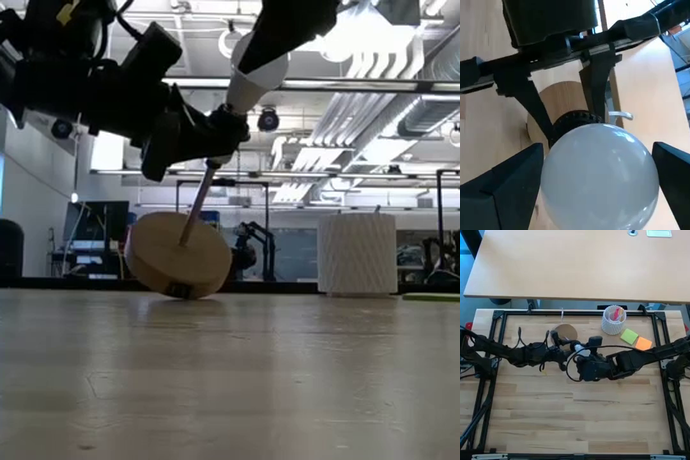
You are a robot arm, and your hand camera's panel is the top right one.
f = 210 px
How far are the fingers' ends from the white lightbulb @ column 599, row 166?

2.1 cm

